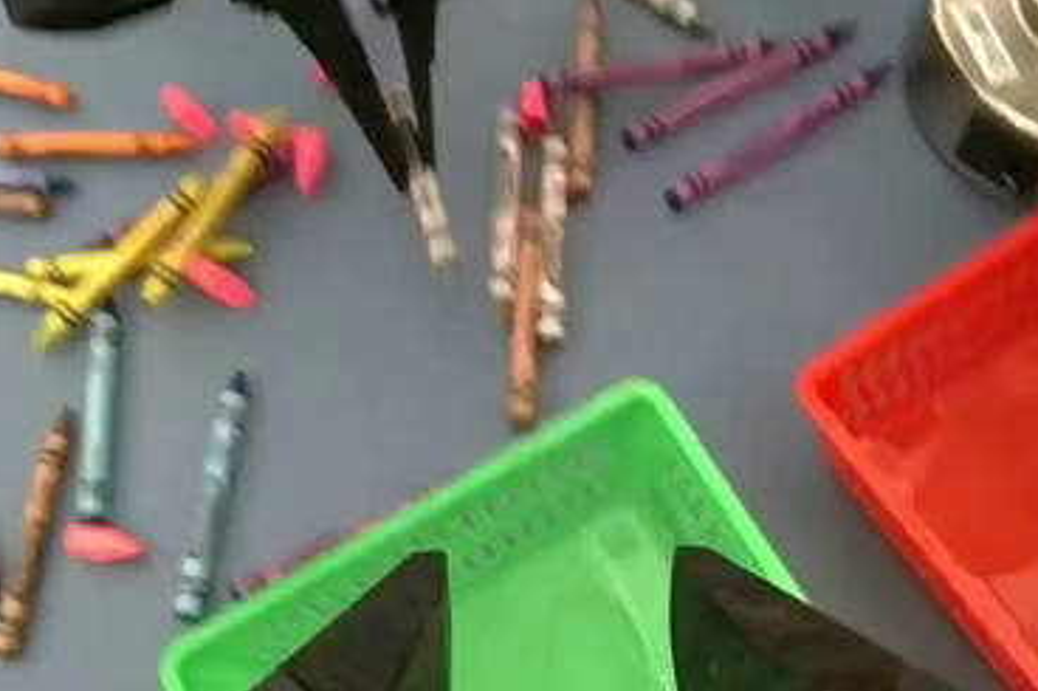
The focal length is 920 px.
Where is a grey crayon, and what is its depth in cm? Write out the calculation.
Position in the image: (238, 396)
Edge pixels: (186, 622), (241, 374)
Size in the image = √((241 − 186)² + (622 − 374)²) = 254 px
Physical size ≈ 8.7 cm
Distance = focal length × physical size ÷ size in the image = 920 × 8.7 ÷ 254 = 31.5 cm
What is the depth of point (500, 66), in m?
0.353
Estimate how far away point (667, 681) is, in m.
0.268
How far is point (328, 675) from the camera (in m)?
0.073
